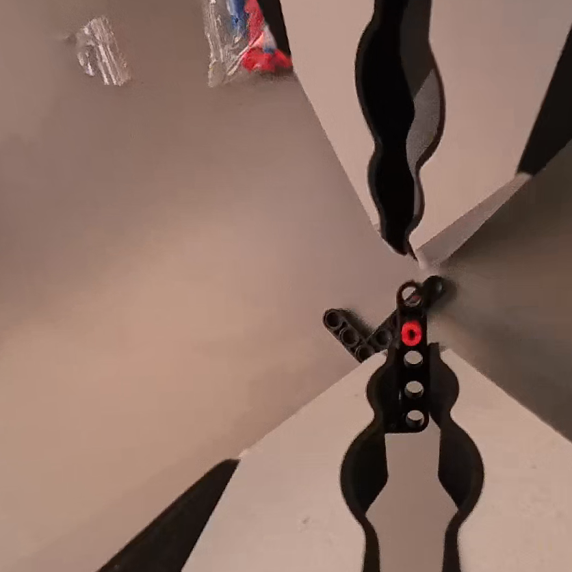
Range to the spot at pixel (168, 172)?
About 218 millimeters.
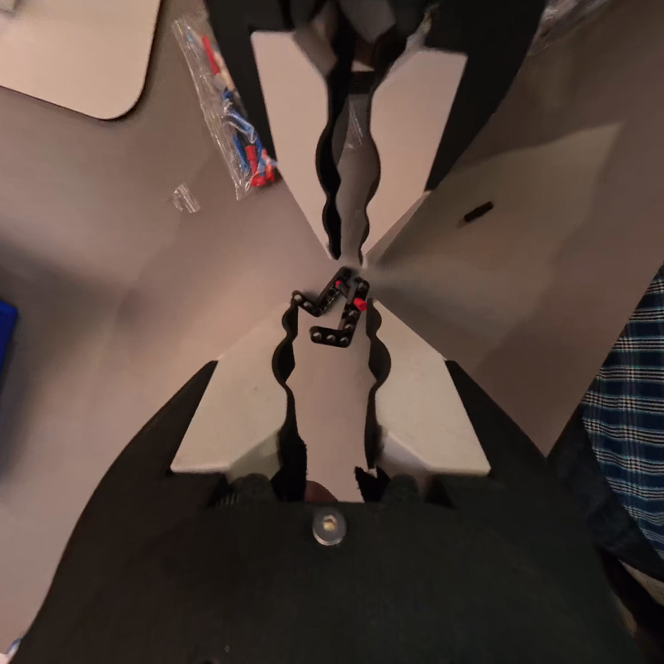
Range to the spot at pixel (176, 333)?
About 211 millimeters.
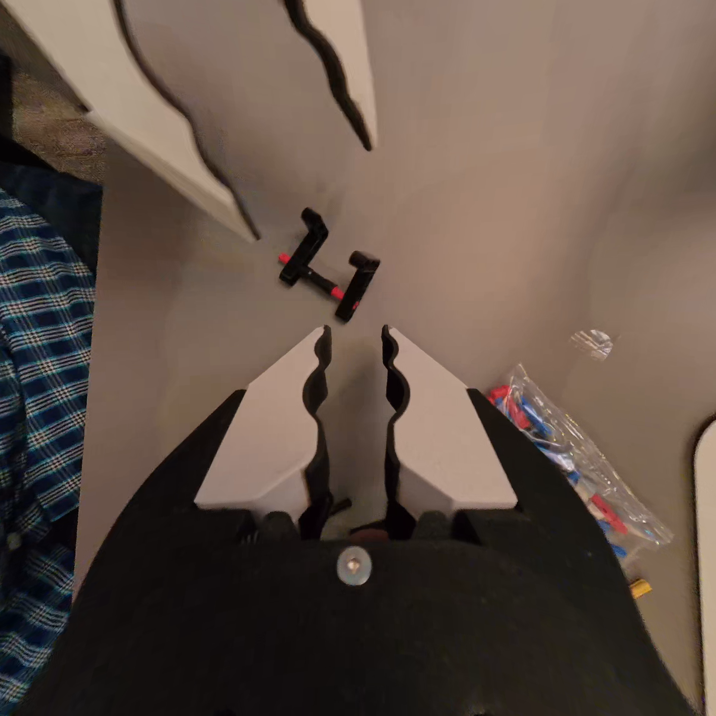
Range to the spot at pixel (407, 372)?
About 101 millimeters.
